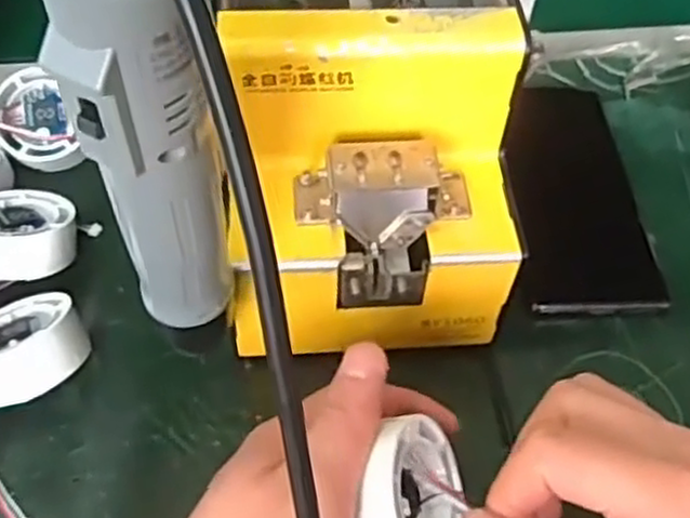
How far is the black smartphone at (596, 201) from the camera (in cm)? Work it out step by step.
Opposite edges: (569, 89), (596, 315)
Real size across the view ≈ 13.1 cm
Size in pixels = √((596 - 569)² + (315 - 89)²) = 228 px
Focal length ≈ 780 px
Distance from the camera = focal length · real size / size in pixels = 780 · 13.1 / 228 = 44.8 cm
